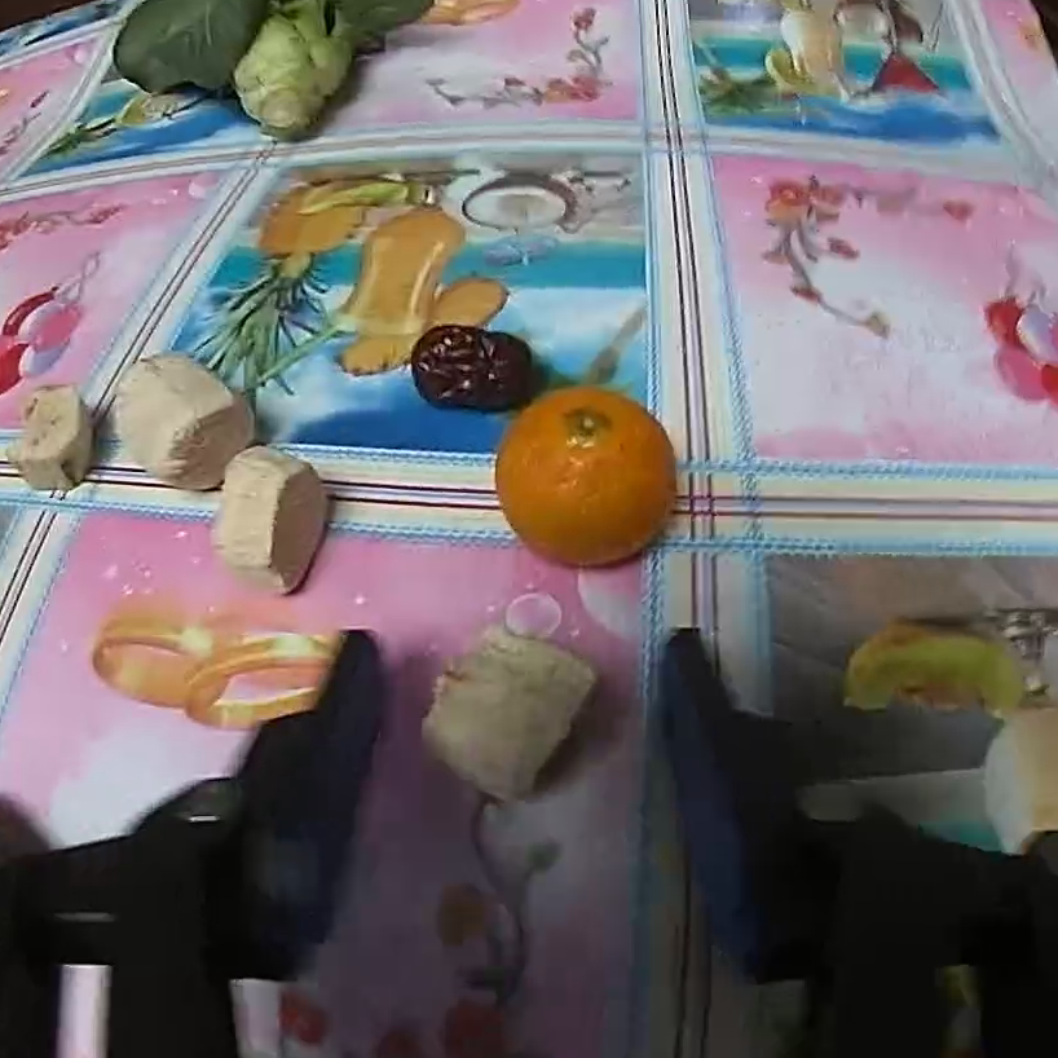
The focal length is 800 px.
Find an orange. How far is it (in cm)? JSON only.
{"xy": [586, 467], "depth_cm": 12.8}
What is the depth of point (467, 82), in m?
0.282
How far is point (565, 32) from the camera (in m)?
0.293
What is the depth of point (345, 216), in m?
0.224
